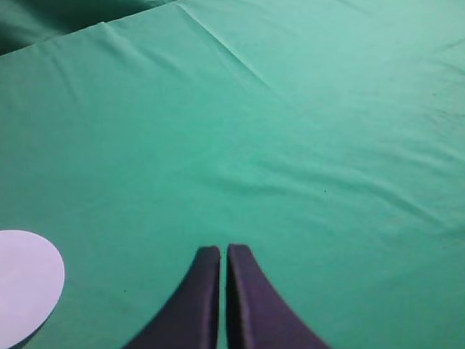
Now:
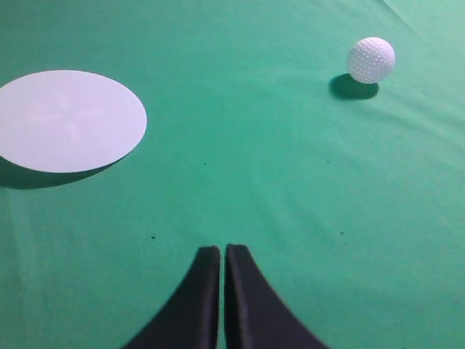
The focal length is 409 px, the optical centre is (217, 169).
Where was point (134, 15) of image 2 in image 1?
[23, 143]
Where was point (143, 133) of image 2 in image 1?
[63, 281]
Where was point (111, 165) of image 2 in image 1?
[43, 324]
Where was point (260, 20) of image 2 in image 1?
[140, 114]
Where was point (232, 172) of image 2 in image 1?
[151, 291]
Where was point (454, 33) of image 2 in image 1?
[302, 80]
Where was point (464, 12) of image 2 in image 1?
[307, 52]
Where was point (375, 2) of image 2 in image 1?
[234, 63]
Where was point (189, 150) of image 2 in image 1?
[109, 282]
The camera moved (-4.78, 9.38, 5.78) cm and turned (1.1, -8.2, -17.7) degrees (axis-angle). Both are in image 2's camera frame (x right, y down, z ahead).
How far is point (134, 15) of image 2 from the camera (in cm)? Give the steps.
Same point in image 1: (23, 143)
Lens distortion: small
Corrected for the turn = (23, 143) rotated by (-1.1, 8.2, 17.7) degrees = (105, 106)
Parallax in y = 106 - 15 = 91 px
Pixels from centre = 106 - 169 = -63 px
Depth = (focal length * move down - pixels from centre * move ahead) / parallax = (409 * 9.38 - (-63) * 5.78) / 91 = (3836.42 - (-364.14)) / 91 = 4200.56 / 91 = 46.2 cm
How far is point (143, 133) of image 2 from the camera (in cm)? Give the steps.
Same point in image 1: (63, 281)
Lens distortion: small
Corrected for the turn = (63, 281) rotated by (-1.1, 8.2, 17.7) degrees = (99, 243)
Parallax in y = 243 - 133 = 110 px
Pixels from centre = 243 - 169 = 74 px
Depth = (focal length * move down - pixels from centre * move ahead) / parallax = (409 * 9.38 - 74 * 5.78) / 110 = (3836.42 - 427.72) / 110 = 3408.7 / 110 = 31.0 cm
